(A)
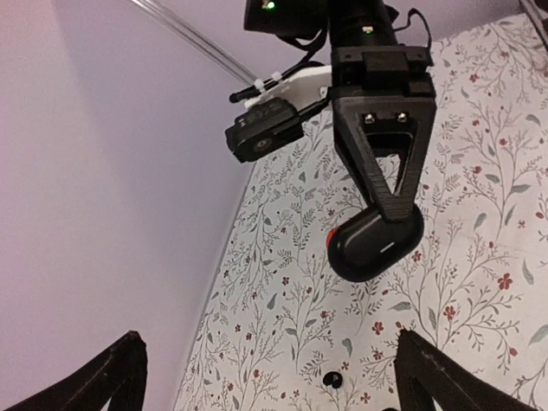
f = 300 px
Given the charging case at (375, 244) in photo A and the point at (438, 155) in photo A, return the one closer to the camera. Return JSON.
{"estimate": "charging case at (375, 244) in photo A"}
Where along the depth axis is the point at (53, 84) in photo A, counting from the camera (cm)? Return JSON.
{"estimate_cm": 48}
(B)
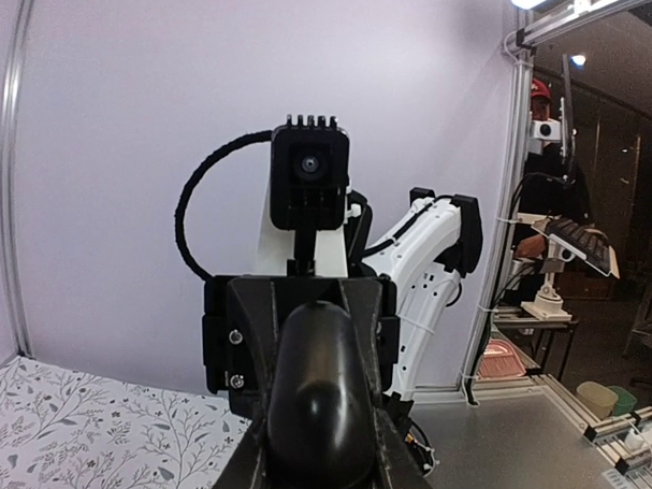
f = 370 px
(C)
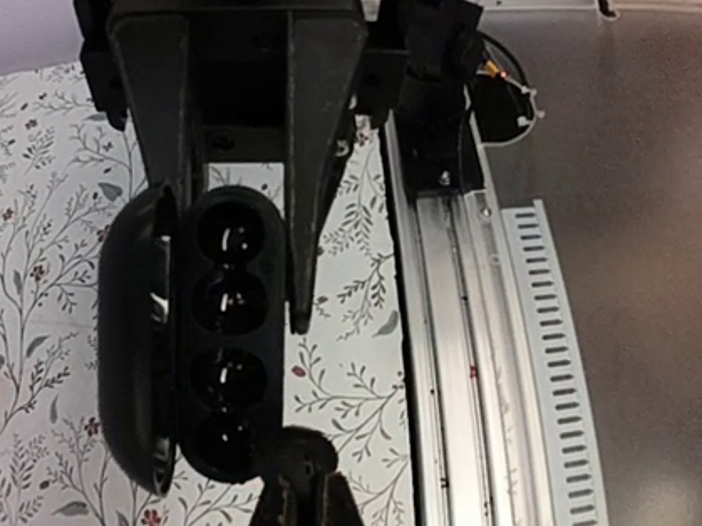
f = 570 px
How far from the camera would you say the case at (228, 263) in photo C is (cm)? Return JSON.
{"estimate_cm": 12}
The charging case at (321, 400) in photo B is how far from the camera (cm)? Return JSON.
{"estimate_cm": 7}
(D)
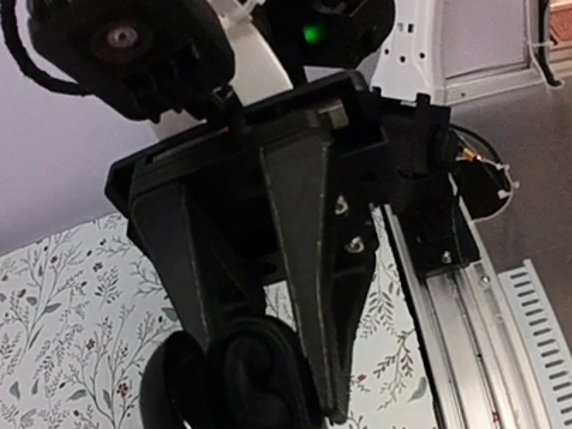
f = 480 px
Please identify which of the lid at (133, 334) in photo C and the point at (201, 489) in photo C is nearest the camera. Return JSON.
{"estimate": "lid at (133, 334) in photo C"}
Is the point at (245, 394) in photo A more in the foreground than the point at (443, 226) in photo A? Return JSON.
{"estimate": false}
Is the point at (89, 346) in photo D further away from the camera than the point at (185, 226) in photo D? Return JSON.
{"estimate": true}
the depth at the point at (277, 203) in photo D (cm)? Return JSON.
{"estimate_cm": 13}
